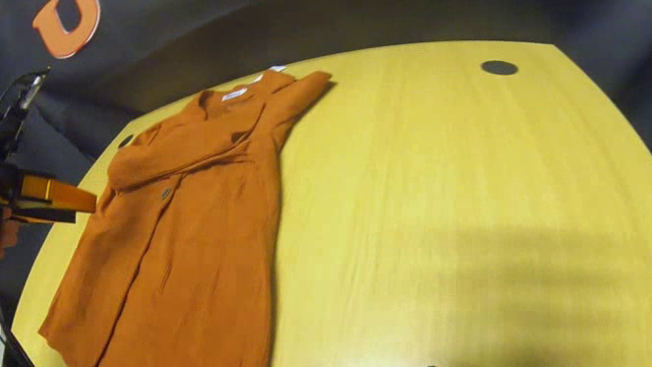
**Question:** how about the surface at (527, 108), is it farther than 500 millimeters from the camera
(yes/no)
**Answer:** no

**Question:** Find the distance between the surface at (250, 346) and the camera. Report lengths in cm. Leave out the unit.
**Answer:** 20.3

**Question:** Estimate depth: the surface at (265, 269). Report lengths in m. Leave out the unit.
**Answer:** 0.251

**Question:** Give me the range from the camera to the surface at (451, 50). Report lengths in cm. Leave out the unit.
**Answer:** 49.6

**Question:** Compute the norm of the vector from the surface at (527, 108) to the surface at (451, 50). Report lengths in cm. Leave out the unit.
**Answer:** 24.0

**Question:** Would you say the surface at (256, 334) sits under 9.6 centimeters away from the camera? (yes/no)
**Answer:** no

